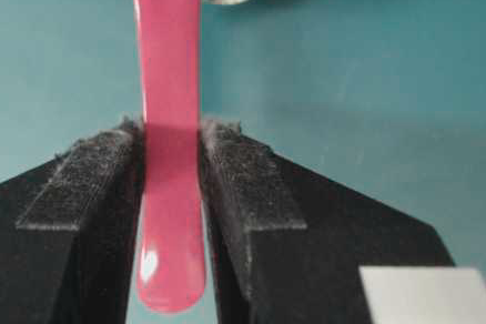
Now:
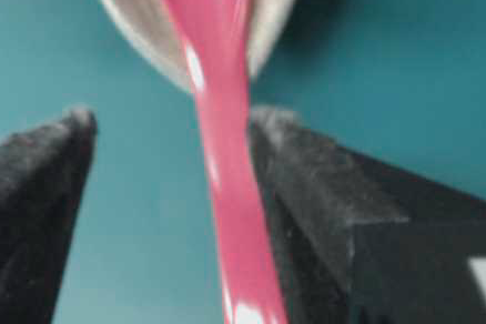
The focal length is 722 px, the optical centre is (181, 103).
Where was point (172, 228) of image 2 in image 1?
hidden
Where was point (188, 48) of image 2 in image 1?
moved
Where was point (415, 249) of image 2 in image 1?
on the gripper
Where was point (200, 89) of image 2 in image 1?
moved
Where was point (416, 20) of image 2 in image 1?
out of view
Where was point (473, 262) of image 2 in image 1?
on the gripper
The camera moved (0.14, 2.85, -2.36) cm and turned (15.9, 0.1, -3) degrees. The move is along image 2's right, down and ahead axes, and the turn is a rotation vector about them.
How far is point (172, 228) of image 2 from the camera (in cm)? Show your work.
Same point in image 1: hidden, so can't triangulate
Depth ≈ 23.1 cm
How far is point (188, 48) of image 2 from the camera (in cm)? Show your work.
Same point in image 1: it moved, so can't triangulate
Depth ≈ 20.0 cm
